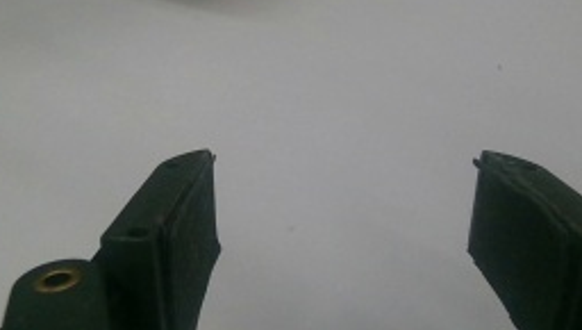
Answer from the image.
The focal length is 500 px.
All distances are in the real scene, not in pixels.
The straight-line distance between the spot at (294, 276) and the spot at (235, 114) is 9.2 cm.
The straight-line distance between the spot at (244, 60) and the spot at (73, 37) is 10.9 cm.
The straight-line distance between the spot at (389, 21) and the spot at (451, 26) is 3.4 cm.
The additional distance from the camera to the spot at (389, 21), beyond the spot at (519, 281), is 19.6 cm.
